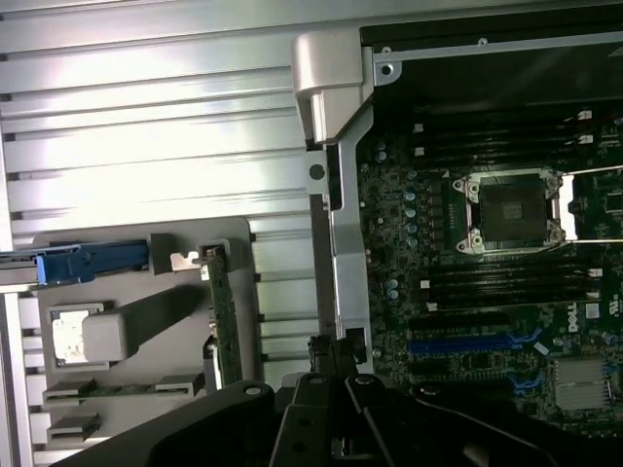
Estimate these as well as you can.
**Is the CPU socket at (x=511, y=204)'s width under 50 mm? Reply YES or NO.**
NO

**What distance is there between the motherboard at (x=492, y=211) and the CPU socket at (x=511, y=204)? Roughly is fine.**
about 18 mm

